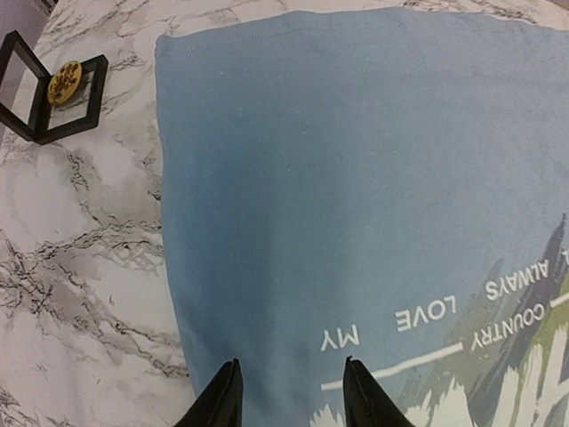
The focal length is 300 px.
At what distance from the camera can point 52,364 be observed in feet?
0.555

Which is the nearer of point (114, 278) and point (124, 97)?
point (114, 278)

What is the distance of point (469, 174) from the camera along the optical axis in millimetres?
183

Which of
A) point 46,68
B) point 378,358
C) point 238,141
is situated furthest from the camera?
point 46,68

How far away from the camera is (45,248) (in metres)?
0.183

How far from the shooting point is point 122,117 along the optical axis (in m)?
0.197

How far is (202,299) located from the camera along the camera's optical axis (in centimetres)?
17.5

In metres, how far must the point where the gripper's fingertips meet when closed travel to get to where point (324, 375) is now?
0.086

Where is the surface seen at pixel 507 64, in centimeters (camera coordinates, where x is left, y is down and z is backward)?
(-19.7, -14.1, -19.8)

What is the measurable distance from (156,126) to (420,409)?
0.880ft

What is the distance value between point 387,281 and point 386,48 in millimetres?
173

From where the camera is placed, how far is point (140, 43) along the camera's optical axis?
20.8 centimetres

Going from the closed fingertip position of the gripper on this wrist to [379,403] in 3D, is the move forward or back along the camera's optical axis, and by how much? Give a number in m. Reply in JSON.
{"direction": "back", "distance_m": 0.029}

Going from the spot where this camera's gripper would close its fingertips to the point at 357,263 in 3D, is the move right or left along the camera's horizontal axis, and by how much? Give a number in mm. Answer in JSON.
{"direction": "right", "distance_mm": 40}

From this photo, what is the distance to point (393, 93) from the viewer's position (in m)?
0.193

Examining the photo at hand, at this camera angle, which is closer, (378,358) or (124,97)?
(378,358)

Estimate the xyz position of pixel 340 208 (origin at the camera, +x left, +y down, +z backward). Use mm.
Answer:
(-30, -7, -181)

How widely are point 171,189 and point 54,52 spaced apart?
233 mm

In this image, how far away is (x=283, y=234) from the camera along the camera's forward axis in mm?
179

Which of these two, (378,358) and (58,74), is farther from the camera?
(58,74)

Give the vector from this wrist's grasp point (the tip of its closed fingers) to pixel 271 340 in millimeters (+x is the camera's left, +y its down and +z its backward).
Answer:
(12, 19, -77)

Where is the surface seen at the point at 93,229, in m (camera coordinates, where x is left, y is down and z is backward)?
(0.141, 0.008, -0.184)

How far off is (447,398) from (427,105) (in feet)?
0.678

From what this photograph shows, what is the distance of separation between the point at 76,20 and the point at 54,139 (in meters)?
0.155

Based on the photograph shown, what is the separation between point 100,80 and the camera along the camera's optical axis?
0.198m

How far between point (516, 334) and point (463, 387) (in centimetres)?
5.6

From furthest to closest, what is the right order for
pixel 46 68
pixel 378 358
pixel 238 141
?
pixel 46 68
pixel 238 141
pixel 378 358
